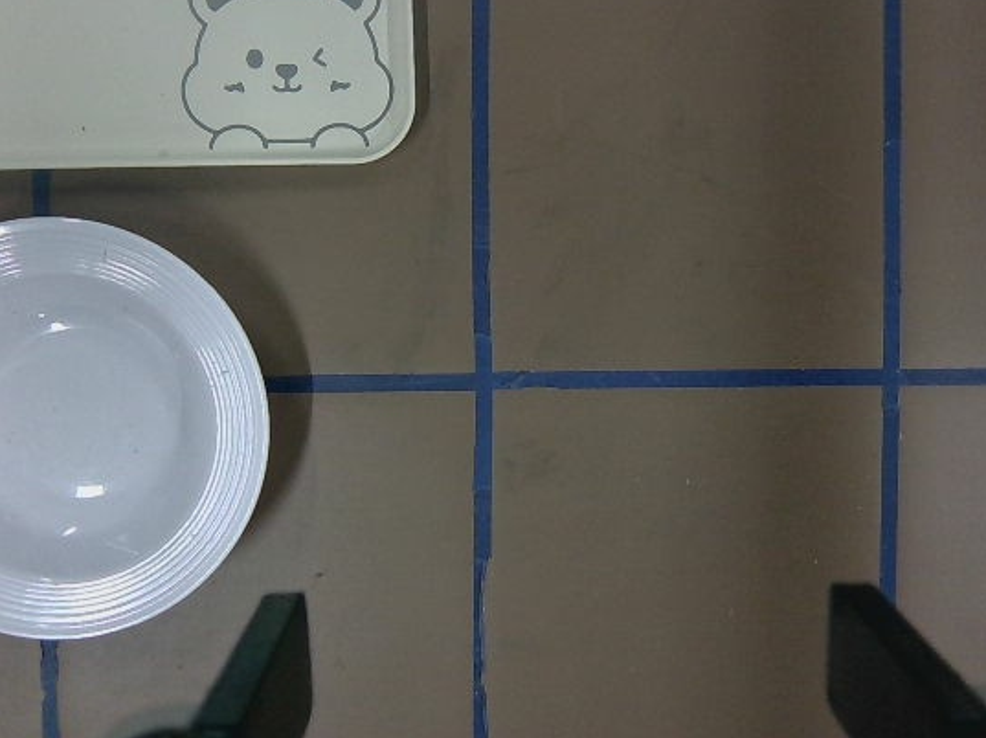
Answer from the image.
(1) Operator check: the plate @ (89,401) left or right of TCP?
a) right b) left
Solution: b
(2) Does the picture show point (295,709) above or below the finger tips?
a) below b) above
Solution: a
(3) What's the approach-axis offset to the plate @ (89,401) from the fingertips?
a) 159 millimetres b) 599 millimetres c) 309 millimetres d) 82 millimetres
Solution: c
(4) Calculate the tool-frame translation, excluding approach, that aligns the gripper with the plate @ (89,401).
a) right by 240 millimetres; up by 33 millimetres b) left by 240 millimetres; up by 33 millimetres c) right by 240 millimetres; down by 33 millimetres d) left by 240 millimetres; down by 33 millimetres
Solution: d
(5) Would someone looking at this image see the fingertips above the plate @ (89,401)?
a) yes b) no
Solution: b
